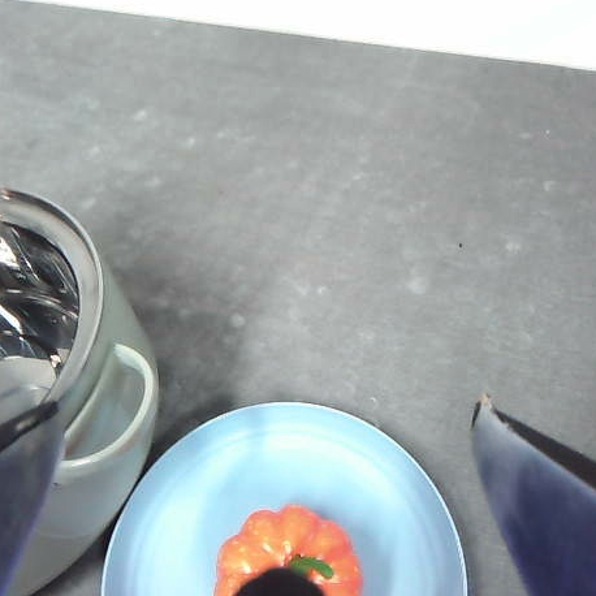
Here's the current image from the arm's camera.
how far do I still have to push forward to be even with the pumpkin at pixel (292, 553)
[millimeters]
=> 114 mm
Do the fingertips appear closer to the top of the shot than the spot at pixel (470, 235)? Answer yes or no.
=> no
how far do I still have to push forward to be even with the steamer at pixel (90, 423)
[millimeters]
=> 137 mm
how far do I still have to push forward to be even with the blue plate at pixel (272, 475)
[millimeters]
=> 199 mm
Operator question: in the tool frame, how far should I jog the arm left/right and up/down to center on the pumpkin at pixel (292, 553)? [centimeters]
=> right by 1.2 cm, then down by 15.0 cm
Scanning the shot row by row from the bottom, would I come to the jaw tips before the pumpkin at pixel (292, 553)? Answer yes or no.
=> no
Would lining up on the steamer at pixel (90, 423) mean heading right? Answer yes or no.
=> no
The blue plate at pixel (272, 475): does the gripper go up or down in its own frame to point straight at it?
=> down
